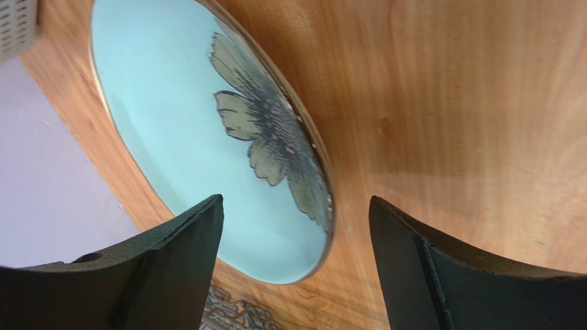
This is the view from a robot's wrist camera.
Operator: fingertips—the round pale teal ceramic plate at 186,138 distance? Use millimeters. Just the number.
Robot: 100
